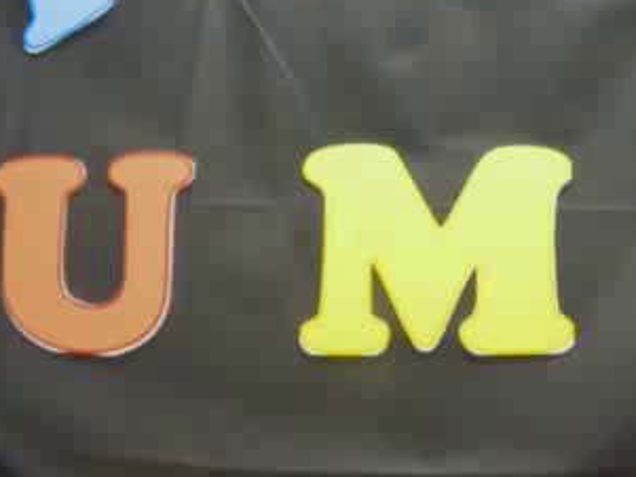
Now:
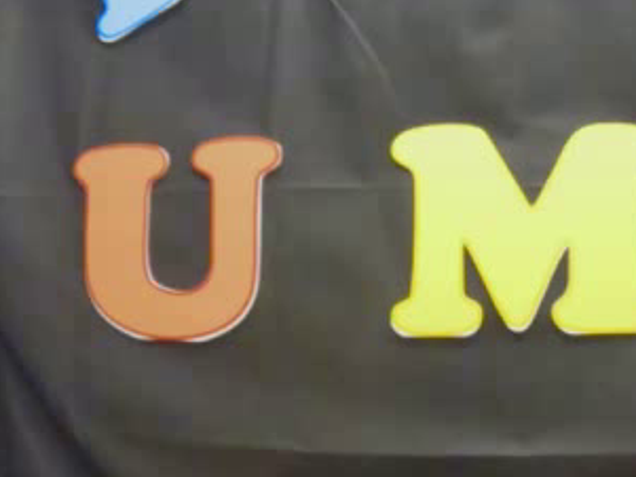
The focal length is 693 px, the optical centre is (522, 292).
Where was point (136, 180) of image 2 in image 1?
[53, 192]
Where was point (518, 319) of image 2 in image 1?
[425, 339]
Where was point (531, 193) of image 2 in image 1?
[440, 213]
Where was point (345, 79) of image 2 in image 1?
[261, 96]
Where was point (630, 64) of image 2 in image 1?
[544, 86]
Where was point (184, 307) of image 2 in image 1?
[97, 320]
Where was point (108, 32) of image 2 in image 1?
[34, 43]
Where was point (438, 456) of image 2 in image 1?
[344, 474]
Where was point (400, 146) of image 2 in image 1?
[312, 164]
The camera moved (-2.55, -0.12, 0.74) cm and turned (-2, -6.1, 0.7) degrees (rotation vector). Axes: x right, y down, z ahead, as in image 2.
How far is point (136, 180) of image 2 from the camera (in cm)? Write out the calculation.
In image 1: (53, 192)
Lens distortion: too large to triangulate
Depth ≈ 87.2 cm
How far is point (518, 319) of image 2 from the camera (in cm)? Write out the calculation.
In image 1: (425, 339)
Lens distortion: too large to triangulate
Depth ≈ 87.3 cm
